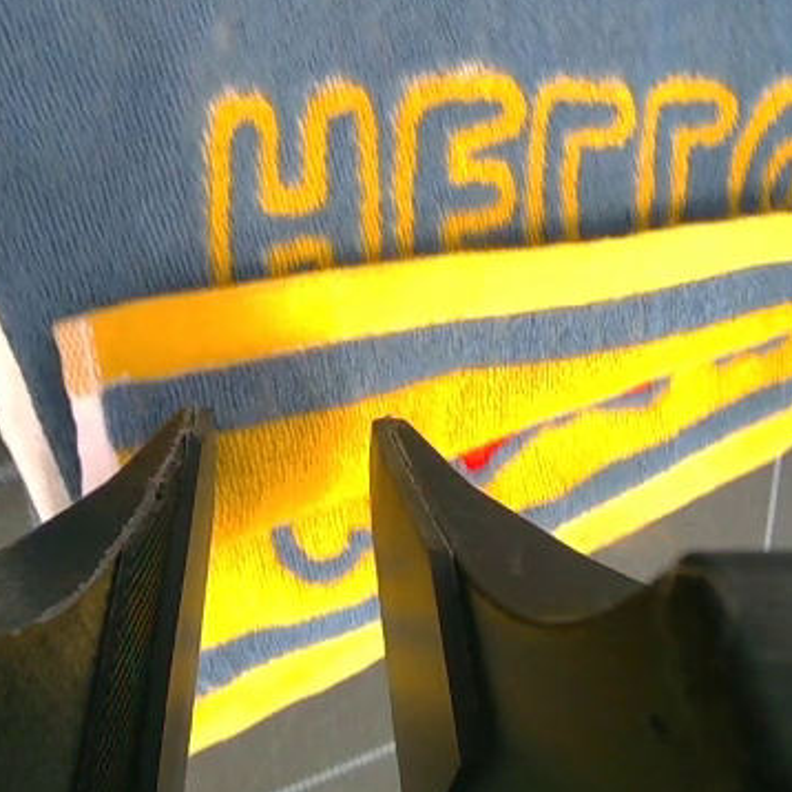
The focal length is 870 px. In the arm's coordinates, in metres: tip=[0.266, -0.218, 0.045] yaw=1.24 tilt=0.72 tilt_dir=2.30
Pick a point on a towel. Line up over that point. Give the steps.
Towel: pixel (496, 118)
Going straight down, the gripper lands at: (245, 394)
Error right in the picture ≈ 0.056 m
Error up in the picture ≈ 0.052 m
Picture right, in the arm's axes = (cos(yaw), sin(yaw)) = (cos(1.24), sin(1.24)) = (0.325, 0.946)
Picture up, in the arm's axes = (-sin(yaw), cos(yaw)) = (-0.946, 0.325)
Move = error right * picture right + error up * picture up = 0.056 * (0.325, 0.946) + 0.052 * (-0.946, 0.325) = (-0.031, 0.070) m
Goal = tip + move = (0.266, -0.218) + (-0.031, 0.070) = (0.235, -0.148) m
Length of the move = sqrt((-0.031)^2 + 0.070^2) = 0.077 m
Lined up to begin with (within 0.02 m)? 0.077 >= 0.02, so no
